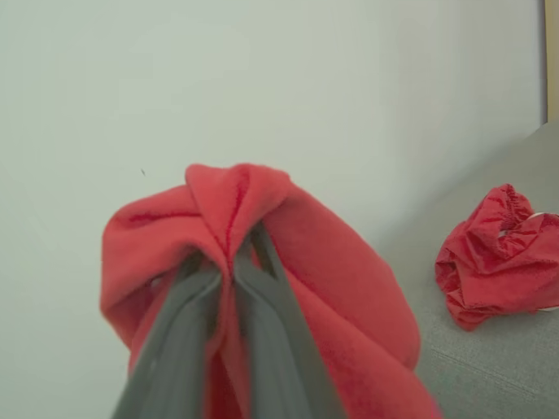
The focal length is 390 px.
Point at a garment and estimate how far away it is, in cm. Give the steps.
Pixel: (506, 261)
Edge pixels: (488, 192), (521, 311)
Span in pixels = sqrt((521 - 488)^2 + (311 - 192)^2) = 123 px
Physical span ≈ 14.5 cm
Distance = focal length * physical span / span in pixels = 390 * 14.5 / 123 = 46.0 cm
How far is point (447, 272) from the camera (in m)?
0.534
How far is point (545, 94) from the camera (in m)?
1.316
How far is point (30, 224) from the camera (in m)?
0.491
